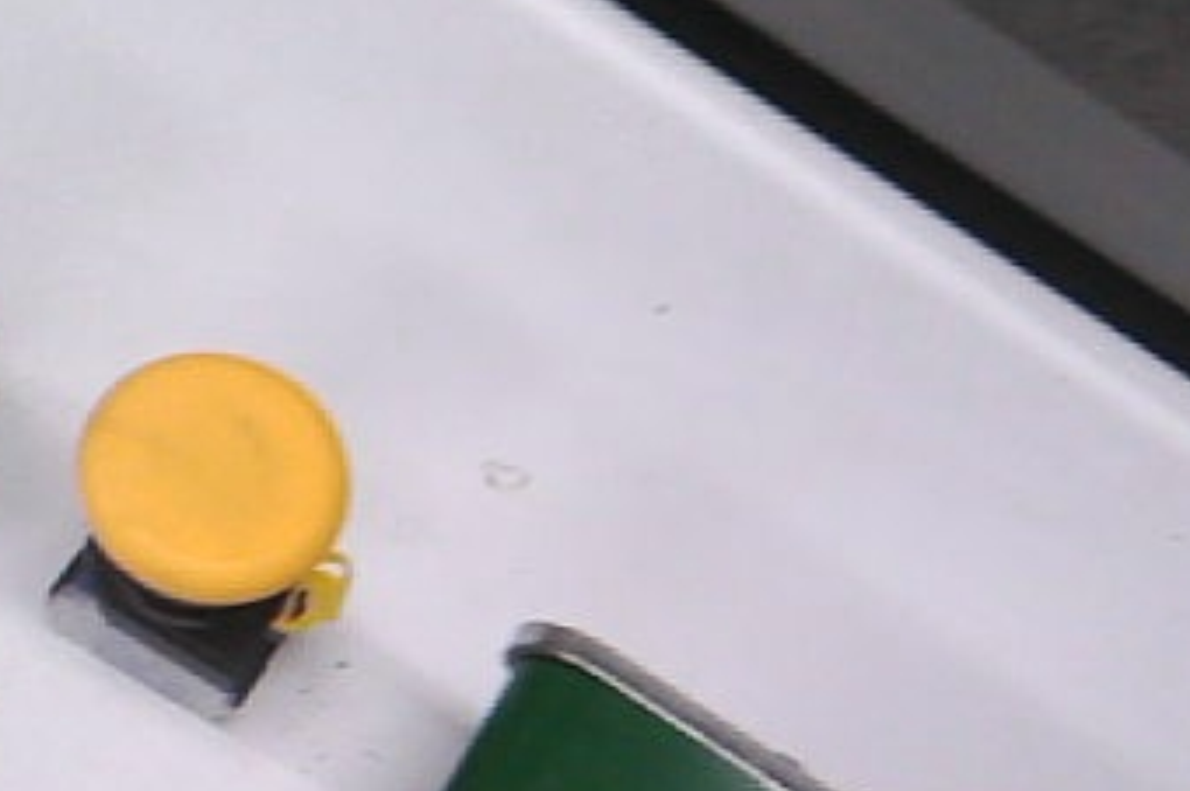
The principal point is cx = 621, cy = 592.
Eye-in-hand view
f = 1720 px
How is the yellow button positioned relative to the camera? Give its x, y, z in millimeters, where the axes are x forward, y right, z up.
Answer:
(245, -58, 18)
